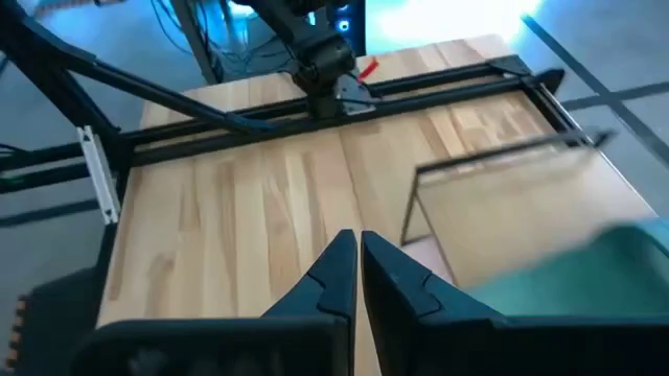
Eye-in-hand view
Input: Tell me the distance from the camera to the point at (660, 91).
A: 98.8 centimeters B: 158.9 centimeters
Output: B
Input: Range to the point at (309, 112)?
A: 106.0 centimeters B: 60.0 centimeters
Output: B
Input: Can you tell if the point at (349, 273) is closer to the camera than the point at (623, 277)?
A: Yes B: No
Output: A
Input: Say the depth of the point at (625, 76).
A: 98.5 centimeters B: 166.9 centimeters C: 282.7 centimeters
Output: B
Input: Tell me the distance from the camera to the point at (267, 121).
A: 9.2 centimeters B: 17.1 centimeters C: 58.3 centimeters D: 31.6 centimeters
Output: C
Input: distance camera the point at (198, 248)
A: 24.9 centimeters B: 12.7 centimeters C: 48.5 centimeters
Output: C
